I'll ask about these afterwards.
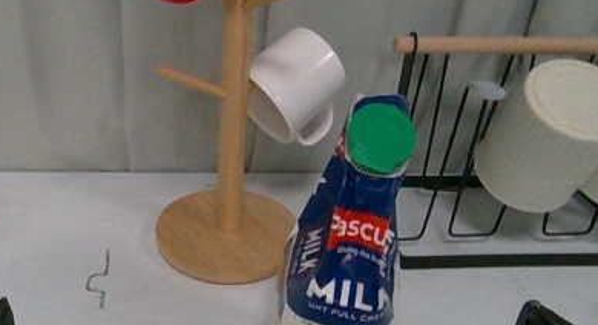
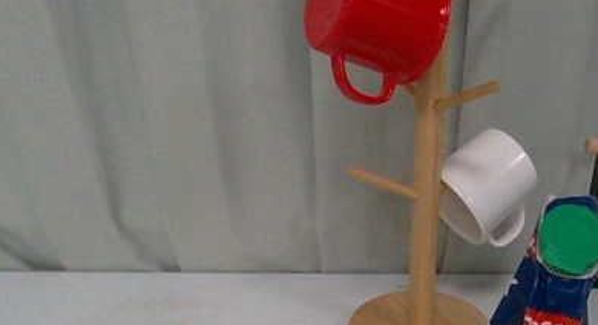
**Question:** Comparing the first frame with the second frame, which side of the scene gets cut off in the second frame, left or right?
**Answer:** right

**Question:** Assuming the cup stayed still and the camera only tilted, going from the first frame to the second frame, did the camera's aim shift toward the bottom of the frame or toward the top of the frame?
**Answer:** toward the top of the frame

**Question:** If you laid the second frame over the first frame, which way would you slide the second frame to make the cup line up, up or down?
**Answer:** up

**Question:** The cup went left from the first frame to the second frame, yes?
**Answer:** no

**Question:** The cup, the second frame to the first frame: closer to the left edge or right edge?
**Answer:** left edge

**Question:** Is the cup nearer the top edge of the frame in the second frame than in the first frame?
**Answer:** no

